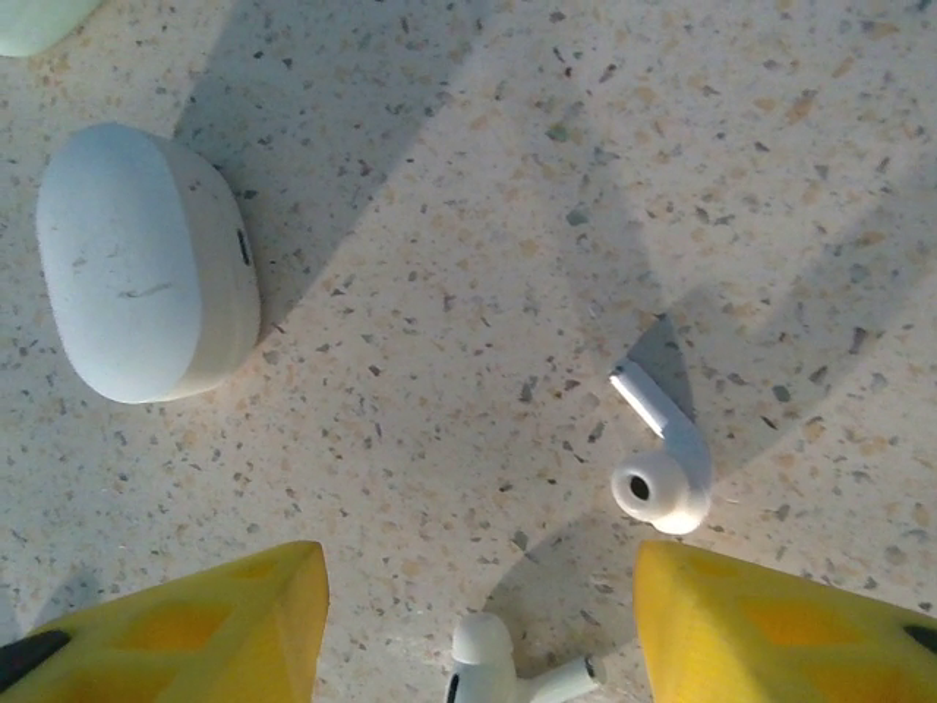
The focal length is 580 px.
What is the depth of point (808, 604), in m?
0.070
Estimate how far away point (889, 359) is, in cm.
10.0
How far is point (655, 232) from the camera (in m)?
0.110
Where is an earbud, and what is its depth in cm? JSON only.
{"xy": [662, 486], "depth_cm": 9.6}
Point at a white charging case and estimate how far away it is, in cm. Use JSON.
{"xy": [144, 249], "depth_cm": 11.3}
